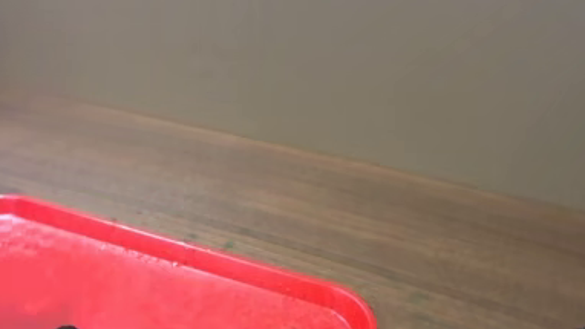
(1) Next: point (337, 195) or point (219, 61), which is closer to the camera?
Solution: point (337, 195)
(2) what depth is point (175, 75) at
Solution: 736 mm
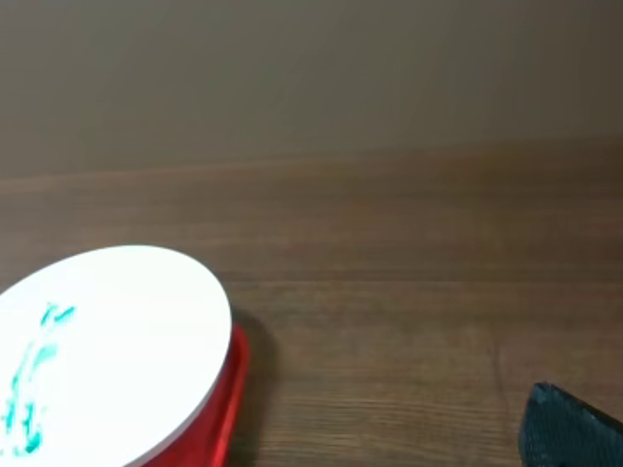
(3) Next: point (191, 254) or point (464, 421), which is closer to the camera?
Solution: point (464, 421)
(4) what depth is point (483, 179) at
Solution: 546 mm
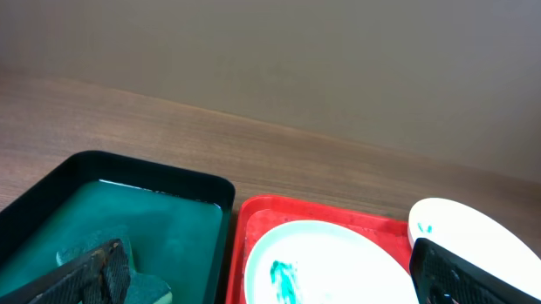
(5) Next: point (58, 186) or point (159, 93), which is closer to the camera?
Solution: point (58, 186)
(6) what depth is point (37, 190) at
Solution: 262 mm
